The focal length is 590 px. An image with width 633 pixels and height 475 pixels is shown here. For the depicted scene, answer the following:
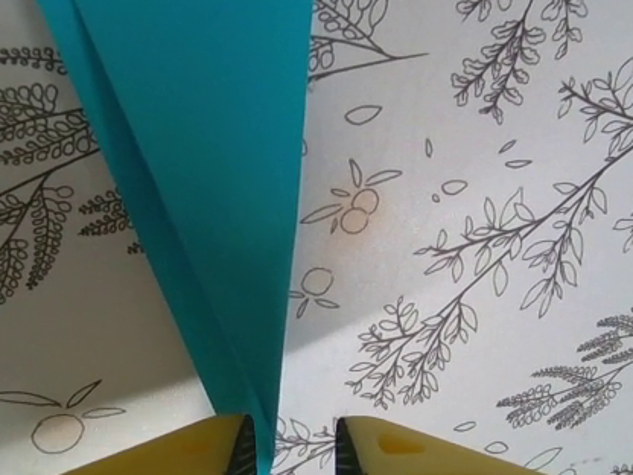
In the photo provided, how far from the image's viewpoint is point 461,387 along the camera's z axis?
0.13 metres

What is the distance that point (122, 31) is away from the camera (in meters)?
0.08

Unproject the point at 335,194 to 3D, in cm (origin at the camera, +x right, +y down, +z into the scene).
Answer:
(0.3, -0.8, 10.4)

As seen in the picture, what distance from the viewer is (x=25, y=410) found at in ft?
0.32

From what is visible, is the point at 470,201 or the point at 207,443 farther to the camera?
the point at 470,201

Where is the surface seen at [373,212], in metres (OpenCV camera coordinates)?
(0.010, -0.005, 0.108)

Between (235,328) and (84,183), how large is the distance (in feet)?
0.11

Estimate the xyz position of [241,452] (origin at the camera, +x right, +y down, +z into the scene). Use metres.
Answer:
(-0.010, 0.028, 0.076)

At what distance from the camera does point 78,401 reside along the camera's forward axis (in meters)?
0.10

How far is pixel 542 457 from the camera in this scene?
0.14 metres

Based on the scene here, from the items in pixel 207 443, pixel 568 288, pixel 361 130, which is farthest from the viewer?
pixel 568 288

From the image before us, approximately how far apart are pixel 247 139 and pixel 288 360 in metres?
0.04

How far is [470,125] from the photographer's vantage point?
0.11m

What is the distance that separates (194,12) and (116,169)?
0.03m

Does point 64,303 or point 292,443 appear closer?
point 64,303

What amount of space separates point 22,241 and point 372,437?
0.06 meters

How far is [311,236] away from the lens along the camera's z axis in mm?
105

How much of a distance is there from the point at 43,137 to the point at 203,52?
2.7 cm

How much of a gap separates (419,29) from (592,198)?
0.176 feet

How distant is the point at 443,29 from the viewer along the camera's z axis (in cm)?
10.1

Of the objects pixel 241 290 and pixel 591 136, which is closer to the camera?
pixel 241 290

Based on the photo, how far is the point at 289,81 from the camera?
0.287 feet

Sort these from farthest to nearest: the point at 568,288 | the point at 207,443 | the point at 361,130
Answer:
the point at 568,288 → the point at 361,130 → the point at 207,443
